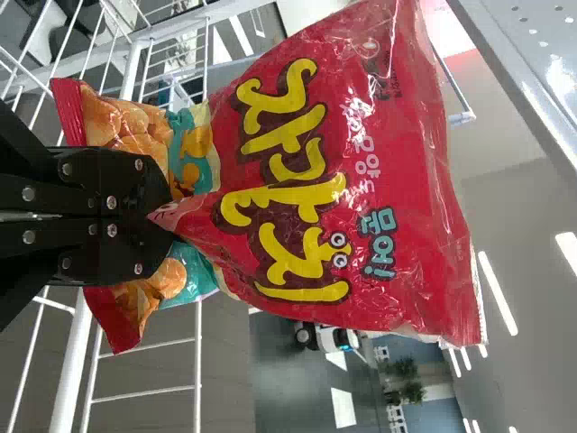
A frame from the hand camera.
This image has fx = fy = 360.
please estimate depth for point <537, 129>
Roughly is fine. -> Maybe 9 in.
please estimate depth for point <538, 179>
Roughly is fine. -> Maybe 53 in.
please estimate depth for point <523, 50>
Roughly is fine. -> Maybe 10 in.
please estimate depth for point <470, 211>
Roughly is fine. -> Maybe 59 in.
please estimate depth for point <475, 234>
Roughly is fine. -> Maybe 66 in.
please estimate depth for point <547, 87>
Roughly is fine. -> Maybe 9 in.
